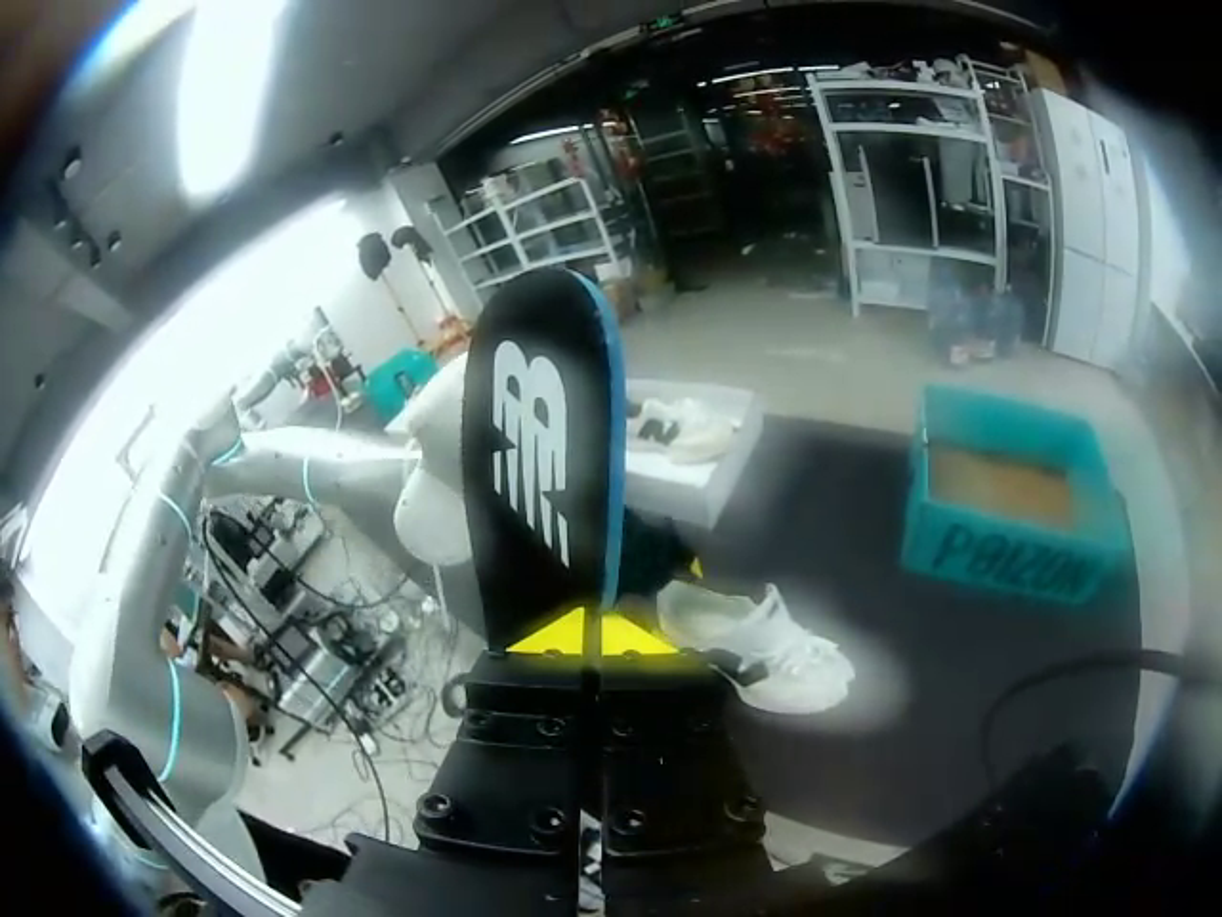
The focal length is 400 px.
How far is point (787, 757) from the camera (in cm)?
36.3
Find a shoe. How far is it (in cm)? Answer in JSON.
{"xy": [684, 430], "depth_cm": 80.3}
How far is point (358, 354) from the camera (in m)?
3.702
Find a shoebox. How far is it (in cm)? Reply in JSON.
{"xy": [663, 488], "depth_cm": 68.5}
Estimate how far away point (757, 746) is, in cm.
39.2
